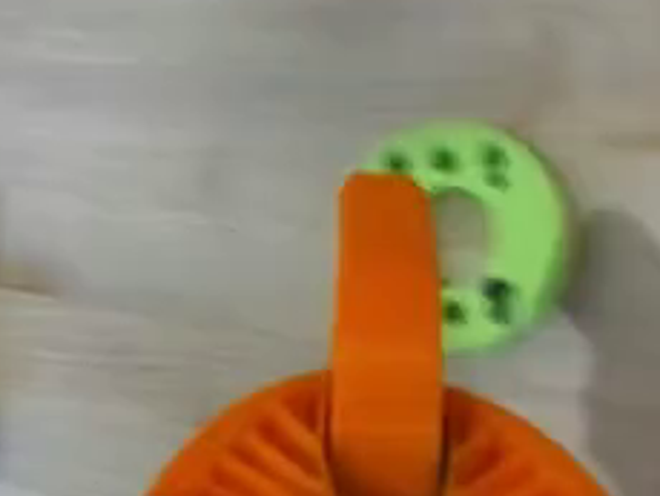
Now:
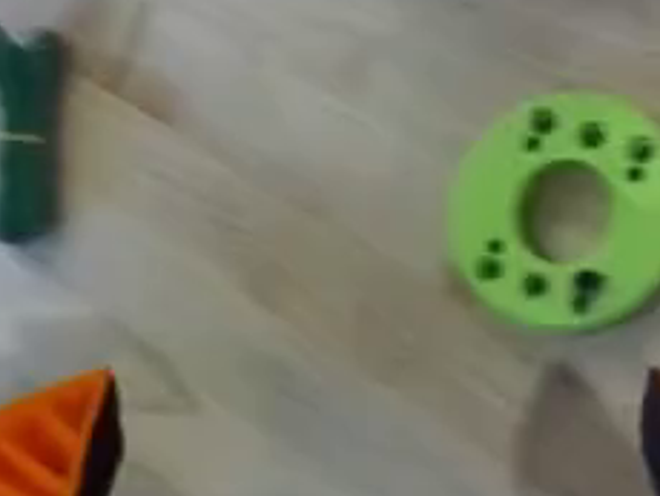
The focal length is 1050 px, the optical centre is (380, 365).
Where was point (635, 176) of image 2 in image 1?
[497, 181]
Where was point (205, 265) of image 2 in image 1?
[136, 411]
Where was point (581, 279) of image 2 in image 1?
[489, 291]
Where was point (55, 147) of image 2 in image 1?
out of view
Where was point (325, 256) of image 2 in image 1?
[245, 361]
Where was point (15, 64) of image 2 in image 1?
out of view
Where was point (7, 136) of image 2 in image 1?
out of view
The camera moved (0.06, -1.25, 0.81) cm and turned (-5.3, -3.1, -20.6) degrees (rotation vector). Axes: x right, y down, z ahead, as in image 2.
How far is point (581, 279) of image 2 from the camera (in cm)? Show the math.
Same point in image 1: (489, 291)
Lens distortion: small
With the camera's turn undone = (489, 291) rotated by (5.3, 3.1, 20.6) degrees = (584, 248)
Parallax in y = 248 - 279 = -31 px
Pixels from centre = 248 - 365 = -117 px
Depth = (focal length * move down - pixels from centre * move ahead) / parallax = (1050 * (-1.25) - (-117) * 0.81) / (-31) = (-1312.5 - (-94.77)) / (-31) = -1217.73 / (-31) = 39.3 cm
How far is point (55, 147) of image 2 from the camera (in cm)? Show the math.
Same point in image 1: out of view, so can't triangulate
Depth ≈ 49.5 cm
